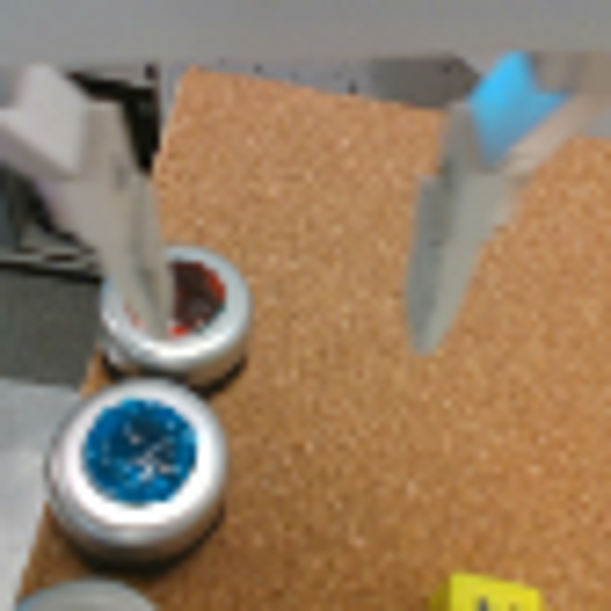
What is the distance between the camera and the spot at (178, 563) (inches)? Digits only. 12.0
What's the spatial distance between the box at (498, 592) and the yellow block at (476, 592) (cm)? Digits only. 0.8
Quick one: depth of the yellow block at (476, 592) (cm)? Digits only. 28.2
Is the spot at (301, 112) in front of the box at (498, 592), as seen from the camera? No
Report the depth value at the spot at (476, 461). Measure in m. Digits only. 0.351
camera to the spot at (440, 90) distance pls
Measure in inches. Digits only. 35.7
